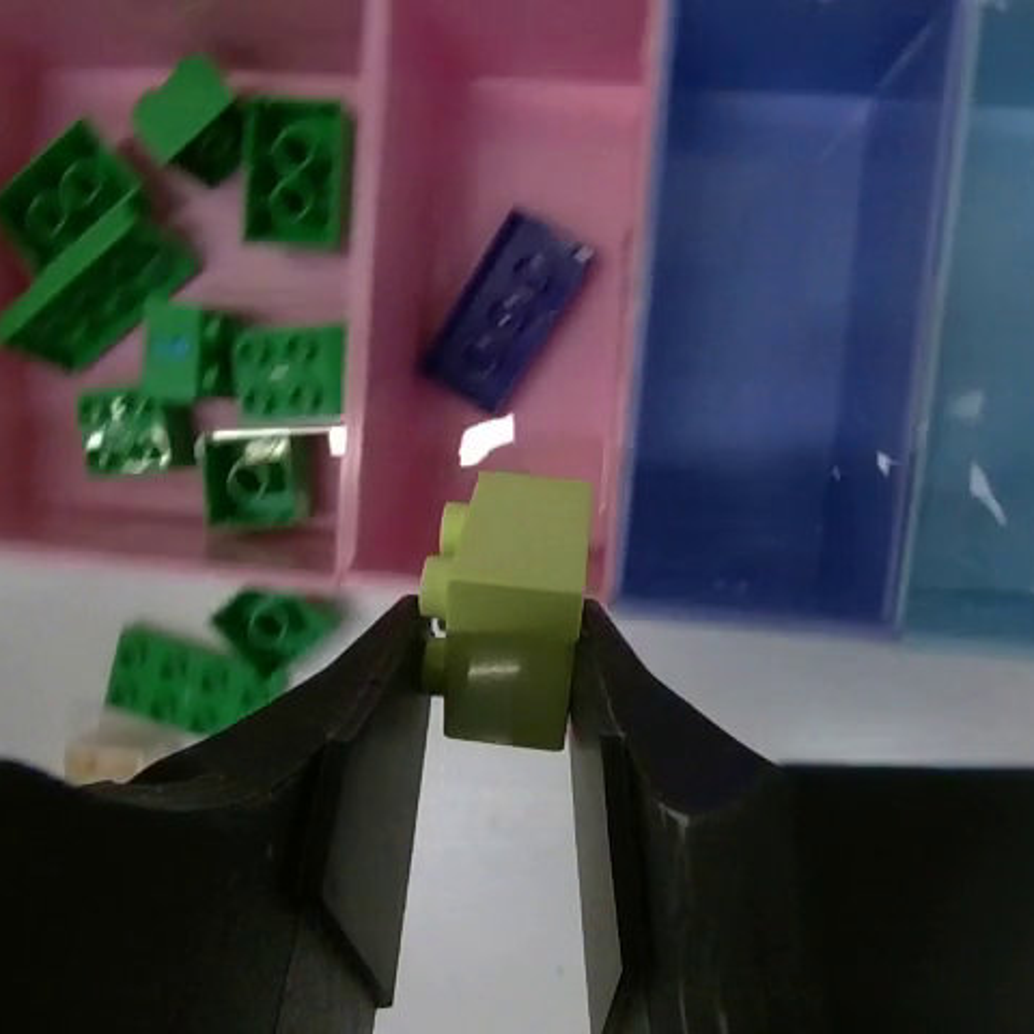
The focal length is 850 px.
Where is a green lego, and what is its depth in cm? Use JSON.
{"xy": [78, 177], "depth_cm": 27.8}
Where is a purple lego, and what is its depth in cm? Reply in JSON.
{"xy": [528, 274], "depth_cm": 28.0}
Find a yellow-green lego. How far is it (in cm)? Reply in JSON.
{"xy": [509, 571], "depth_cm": 12.7}
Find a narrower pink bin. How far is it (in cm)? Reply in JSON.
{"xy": [492, 108], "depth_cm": 28.3}
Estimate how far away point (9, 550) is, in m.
0.24
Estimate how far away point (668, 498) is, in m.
0.29
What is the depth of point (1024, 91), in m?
0.26
